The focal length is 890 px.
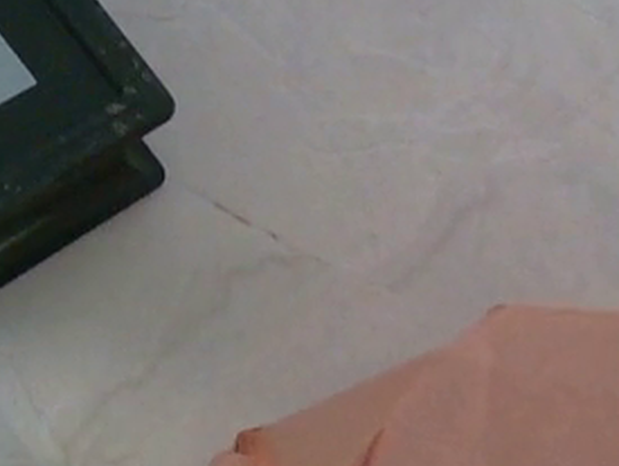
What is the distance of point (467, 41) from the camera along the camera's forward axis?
0.805 feet

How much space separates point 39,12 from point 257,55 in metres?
0.065

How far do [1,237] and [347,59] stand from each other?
103 millimetres

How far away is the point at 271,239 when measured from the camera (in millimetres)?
217

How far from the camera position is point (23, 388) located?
0.196 m

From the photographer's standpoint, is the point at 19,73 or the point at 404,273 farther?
the point at 404,273

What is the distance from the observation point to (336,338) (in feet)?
0.699

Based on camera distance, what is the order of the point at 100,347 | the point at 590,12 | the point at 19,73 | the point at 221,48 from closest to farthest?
the point at 19,73 < the point at 100,347 < the point at 221,48 < the point at 590,12

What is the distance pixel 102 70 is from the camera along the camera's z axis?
6.95 inches

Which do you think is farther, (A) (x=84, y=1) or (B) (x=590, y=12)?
(B) (x=590, y=12)

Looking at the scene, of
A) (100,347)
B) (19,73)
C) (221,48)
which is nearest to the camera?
(19,73)

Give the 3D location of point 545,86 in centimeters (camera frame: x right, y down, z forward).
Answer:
(6.6, -4.1, 24.6)

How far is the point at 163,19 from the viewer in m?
0.228

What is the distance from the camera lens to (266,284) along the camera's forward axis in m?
0.214

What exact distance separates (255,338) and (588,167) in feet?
0.344

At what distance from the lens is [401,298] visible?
0.720 ft

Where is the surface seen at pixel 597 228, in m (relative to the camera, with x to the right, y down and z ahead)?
(0.079, -0.001, 0.237)

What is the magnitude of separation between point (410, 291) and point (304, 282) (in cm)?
2.7

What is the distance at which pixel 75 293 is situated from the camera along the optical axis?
0.204 metres

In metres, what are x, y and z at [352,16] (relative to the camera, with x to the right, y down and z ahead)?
(0.012, -0.056, 0.240)

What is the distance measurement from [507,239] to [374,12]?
70mm

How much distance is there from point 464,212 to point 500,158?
0.064ft
